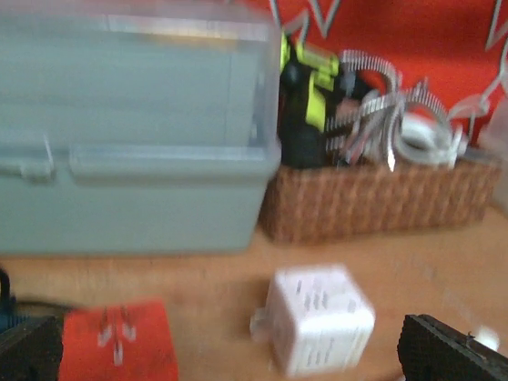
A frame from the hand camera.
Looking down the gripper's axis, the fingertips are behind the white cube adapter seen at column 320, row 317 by 104 millimeters.
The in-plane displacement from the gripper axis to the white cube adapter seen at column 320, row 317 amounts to 59 millimeters right and 91 millimeters down.
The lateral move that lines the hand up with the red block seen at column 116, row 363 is 60 millimeters left.
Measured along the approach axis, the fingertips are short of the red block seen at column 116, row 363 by 61 millimeters.
